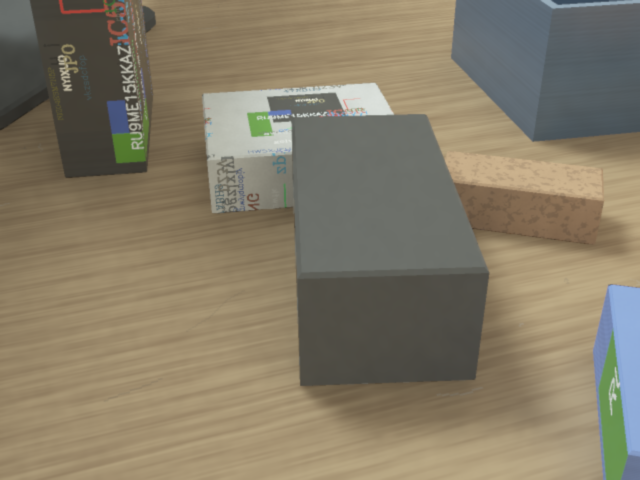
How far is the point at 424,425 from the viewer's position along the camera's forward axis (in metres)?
0.235

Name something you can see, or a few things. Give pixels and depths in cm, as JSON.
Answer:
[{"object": "block", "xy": [382, 255], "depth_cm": 23.3}]

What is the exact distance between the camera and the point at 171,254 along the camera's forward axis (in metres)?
0.313

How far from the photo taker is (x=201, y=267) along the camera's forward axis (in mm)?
305

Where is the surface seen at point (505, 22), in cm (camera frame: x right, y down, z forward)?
(9.6, -11.3, 41.4)

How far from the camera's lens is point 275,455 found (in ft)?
0.740

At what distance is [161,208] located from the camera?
1.127 feet

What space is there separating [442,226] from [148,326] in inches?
4.20

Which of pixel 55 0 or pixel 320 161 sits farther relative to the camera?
pixel 55 0

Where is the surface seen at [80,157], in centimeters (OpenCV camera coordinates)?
(-10.9, -3.8, 36.2)

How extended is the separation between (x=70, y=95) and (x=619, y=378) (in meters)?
0.252

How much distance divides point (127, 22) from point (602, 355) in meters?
0.229

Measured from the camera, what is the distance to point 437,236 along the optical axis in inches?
9.53

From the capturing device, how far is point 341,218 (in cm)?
25.1

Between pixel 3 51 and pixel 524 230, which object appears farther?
pixel 3 51

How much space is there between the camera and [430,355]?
24.3 centimetres

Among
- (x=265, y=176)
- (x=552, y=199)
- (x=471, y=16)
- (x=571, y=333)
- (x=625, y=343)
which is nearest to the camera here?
(x=625, y=343)

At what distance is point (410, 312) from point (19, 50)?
0.357m
